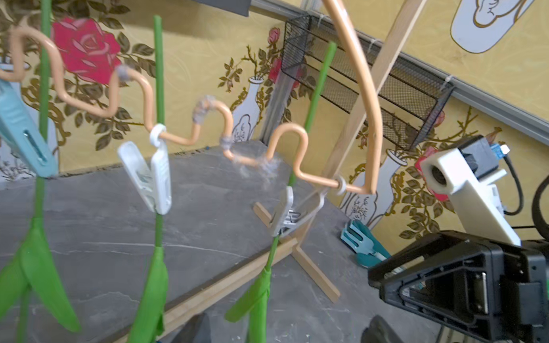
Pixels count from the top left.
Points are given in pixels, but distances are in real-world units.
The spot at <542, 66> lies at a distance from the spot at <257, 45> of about sixty-four centimetres.
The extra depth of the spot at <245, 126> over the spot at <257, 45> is fifteen centimetres.
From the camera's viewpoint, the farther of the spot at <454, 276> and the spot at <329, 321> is the spot at <329, 321>.
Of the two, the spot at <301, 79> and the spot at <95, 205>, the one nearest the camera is the spot at <95, 205>.
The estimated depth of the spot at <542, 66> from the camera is fifty-one centimetres.
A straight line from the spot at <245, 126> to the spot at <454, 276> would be seventy-eight centimetres long.
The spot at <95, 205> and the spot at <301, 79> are sixty-five centimetres apart.
